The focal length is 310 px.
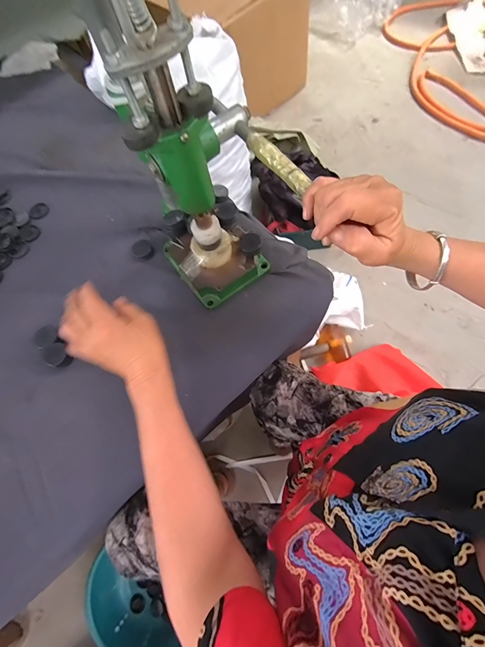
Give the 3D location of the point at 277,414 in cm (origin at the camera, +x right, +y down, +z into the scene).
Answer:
(5.4, 13.9, 47.8)

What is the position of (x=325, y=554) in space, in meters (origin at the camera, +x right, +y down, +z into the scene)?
(0.065, 0.180, 0.243)

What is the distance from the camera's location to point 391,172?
1.14 metres

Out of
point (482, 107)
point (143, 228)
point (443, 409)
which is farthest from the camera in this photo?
point (482, 107)

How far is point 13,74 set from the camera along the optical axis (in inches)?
31.09

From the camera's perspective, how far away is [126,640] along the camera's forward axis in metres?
0.67

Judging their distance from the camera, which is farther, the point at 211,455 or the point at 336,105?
the point at 336,105

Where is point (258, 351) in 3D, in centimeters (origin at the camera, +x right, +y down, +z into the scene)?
(2.4, 4.2, 46.7)

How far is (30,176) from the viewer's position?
0.61 metres

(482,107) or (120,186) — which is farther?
(482,107)

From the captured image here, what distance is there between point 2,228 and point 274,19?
3.437 feet

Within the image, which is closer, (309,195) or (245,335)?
(309,195)

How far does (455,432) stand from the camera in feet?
0.79

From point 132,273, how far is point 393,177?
1.07 metres

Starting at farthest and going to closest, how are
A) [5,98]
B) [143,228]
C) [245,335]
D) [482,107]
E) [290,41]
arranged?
[482,107], [290,41], [5,98], [143,228], [245,335]

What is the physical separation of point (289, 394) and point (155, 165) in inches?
13.67

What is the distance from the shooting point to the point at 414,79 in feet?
4.41

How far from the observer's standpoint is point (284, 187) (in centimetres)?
88.3

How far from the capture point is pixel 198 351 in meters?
0.44

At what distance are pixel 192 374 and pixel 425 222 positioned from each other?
3.620 ft

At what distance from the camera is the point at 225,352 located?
45.7 centimetres

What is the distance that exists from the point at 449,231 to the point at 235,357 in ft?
3.51

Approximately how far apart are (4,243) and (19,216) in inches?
2.38
